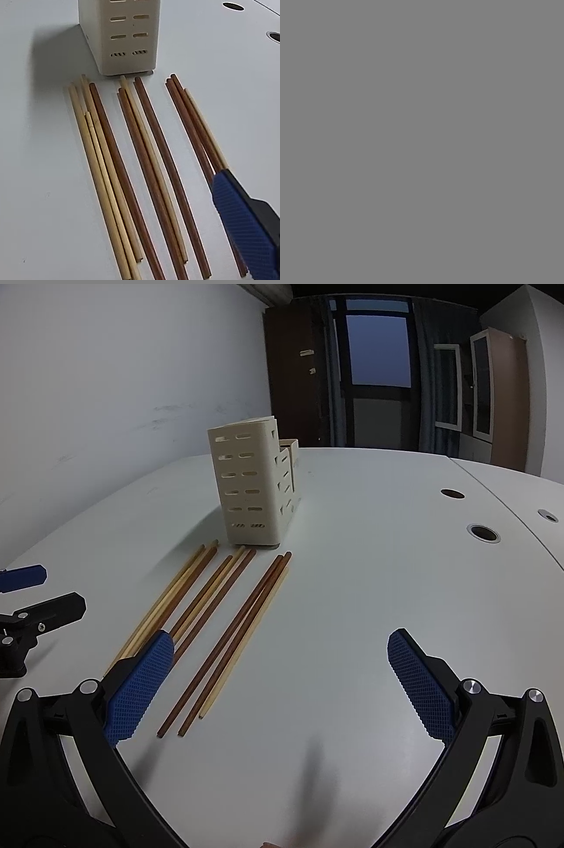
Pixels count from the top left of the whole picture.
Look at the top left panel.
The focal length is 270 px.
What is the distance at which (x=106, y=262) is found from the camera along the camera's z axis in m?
0.170

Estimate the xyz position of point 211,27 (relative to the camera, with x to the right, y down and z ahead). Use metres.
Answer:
(0.143, -0.210, 0.475)

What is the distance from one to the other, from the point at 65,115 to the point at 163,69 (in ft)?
0.492

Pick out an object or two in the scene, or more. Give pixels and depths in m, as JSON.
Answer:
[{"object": "cream slotted utensil holder", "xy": [118, 9], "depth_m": 0.261}]

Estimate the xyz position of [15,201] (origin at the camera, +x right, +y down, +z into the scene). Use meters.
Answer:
(-0.097, 0.051, 0.193)

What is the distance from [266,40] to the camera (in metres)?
0.465

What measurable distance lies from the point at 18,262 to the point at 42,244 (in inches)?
0.88

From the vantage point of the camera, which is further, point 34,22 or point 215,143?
point 34,22

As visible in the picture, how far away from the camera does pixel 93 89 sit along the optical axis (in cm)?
30.2

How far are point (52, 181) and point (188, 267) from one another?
0.416 feet

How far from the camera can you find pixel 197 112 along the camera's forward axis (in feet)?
0.945

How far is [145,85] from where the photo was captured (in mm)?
320

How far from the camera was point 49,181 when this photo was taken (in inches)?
8.33

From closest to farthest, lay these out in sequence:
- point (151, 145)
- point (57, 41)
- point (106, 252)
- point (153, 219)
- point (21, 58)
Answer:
point (106, 252) < point (153, 219) < point (151, 145) < point (21, 58) < point (57, 41)

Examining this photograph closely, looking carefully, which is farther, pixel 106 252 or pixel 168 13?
pixel 168 13

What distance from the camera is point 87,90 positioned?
29.8 centimetres

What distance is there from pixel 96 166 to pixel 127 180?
29 millimetres

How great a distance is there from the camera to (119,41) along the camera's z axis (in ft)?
0.947
